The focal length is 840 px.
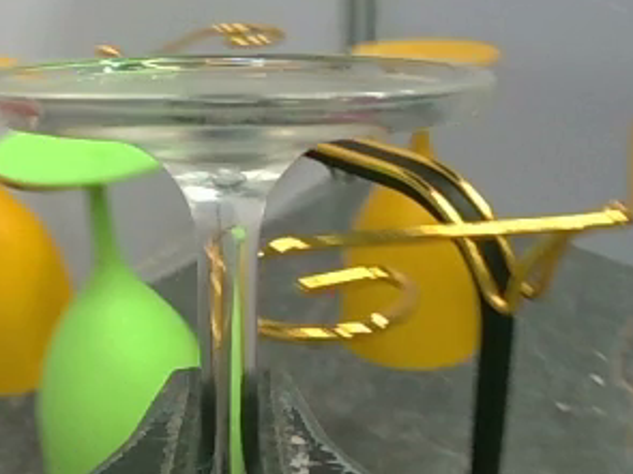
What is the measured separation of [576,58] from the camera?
32.64 inches

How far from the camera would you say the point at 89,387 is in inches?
12.86

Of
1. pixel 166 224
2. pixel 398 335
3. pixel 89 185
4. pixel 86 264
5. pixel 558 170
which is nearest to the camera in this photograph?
pixel 89 185

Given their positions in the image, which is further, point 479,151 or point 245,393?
point 479,151

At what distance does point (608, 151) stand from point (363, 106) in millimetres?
785

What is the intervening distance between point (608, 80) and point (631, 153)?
7.2 cm

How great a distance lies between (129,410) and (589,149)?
2.118ft

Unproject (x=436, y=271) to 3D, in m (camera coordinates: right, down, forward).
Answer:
(0.063, 0.019, 0.452)

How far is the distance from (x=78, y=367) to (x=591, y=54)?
64.3 cm

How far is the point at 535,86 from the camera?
86.5 centimetres

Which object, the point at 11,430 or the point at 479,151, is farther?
the point at 479,151

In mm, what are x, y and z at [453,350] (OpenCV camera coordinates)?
(75, 64, 472)

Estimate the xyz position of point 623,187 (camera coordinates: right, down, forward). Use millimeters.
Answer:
(297, -47, 844)

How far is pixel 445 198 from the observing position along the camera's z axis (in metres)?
0.305

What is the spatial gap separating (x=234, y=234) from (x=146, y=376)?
22.9 cm

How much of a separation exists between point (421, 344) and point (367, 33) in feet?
1.878

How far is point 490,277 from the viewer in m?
0.299

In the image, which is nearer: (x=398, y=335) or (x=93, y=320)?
(x=93, y=320)

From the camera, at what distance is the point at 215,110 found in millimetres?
104

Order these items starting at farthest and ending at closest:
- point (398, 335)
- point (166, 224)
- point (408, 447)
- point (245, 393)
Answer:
point (166, 224), point (408, 447), point (398, 335), point (245, 393)

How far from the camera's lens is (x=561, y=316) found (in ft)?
2.414

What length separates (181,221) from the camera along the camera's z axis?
829 mm

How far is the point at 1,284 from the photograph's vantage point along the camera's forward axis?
424mm
